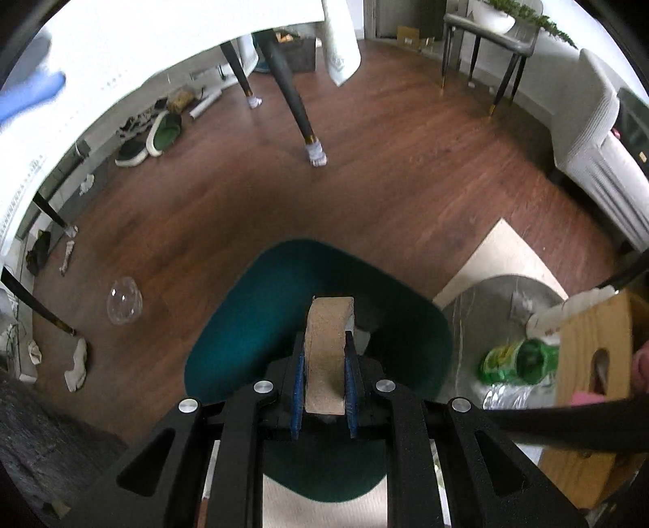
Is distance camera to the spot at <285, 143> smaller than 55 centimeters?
nope
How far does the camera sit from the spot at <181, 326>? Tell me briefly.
The depth is 52.3 centimeters.
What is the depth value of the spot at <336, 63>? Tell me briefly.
Maybe 34.8 centimeters.
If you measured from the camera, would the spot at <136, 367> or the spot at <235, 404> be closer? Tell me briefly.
The spot at <235, 404> is closer.
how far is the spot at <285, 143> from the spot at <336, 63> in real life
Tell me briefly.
I'd say 42.6 centimeters.
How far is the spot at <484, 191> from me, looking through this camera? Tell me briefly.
Close to 61.3 centimeters.
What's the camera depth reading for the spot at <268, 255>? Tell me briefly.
About 25.7 centimeters.
